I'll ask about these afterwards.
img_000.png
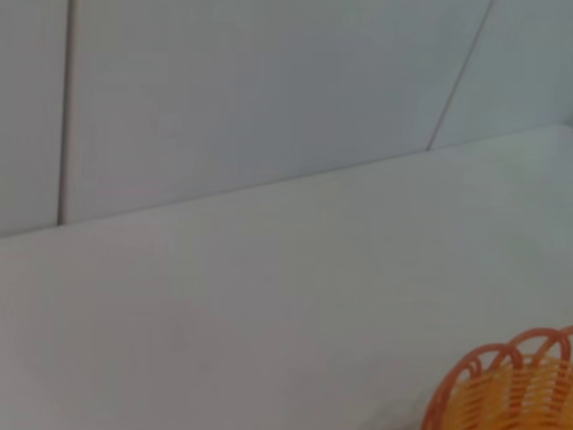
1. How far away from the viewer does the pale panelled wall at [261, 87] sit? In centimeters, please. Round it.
41
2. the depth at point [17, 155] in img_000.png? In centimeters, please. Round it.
32
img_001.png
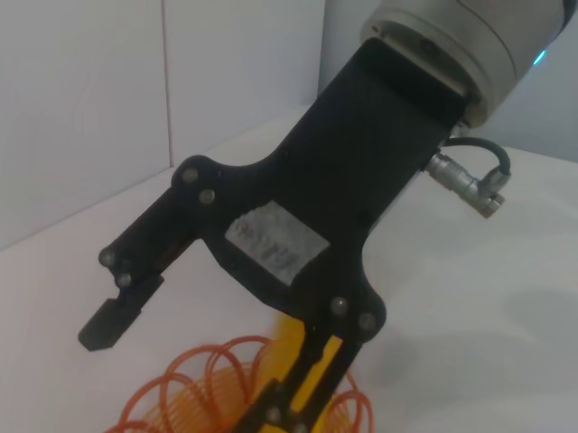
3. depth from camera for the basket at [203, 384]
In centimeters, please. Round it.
32
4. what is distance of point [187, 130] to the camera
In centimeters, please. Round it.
67
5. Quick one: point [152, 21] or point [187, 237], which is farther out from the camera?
point [152, 21]
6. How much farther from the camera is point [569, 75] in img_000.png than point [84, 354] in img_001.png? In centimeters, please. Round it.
36
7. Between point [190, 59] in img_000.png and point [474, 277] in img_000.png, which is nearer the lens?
point [190, 59] in img_000.png
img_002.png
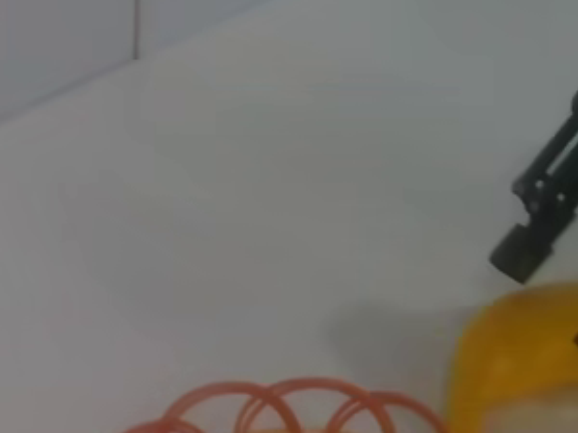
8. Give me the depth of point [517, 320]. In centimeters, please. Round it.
45
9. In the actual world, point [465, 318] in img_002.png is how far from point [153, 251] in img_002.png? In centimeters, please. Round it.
14
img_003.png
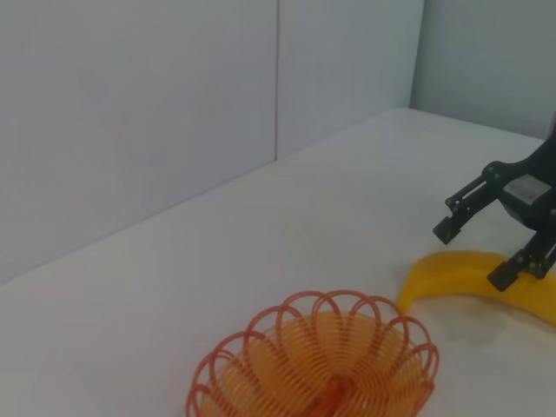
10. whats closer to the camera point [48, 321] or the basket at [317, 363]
basket at [317, 363]
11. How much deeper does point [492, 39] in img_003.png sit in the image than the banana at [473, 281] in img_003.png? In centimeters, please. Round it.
39
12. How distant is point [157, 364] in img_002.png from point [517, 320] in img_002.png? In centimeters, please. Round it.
14
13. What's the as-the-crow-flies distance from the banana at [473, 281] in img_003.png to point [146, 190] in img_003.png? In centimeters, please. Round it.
34
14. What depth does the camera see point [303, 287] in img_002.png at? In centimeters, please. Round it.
51
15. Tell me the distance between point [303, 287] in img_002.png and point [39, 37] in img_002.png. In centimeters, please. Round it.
21
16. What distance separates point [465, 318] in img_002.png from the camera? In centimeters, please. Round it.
50
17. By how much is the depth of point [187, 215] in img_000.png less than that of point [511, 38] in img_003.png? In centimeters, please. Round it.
43
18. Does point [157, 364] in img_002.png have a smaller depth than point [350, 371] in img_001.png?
nope
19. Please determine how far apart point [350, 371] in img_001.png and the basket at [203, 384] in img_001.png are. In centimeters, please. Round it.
12
